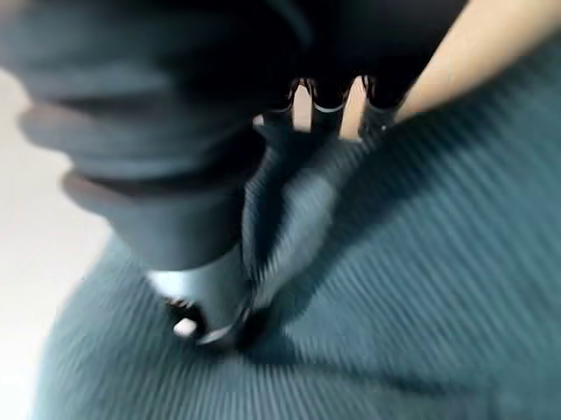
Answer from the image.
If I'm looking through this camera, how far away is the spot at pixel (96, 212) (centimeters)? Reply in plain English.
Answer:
From the lens, the spot at pixel (96, 212) is about 6.0 cm away.
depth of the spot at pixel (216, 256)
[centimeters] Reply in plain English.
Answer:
The camera sees the spot at pixel (216, 256) at a depth of 7.2 cm.
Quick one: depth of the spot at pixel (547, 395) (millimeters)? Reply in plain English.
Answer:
Seen from the camera, the spot at pixel (547, 395) lies at a depth of 65 mm.
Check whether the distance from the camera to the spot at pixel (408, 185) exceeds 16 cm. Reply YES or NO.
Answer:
NO
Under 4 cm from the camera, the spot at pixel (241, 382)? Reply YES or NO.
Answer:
NO
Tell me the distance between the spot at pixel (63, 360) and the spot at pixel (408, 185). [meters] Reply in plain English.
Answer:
The spot at pixel (63, 360) and the spot at pixel (408, 185) are 0.119 m apart.
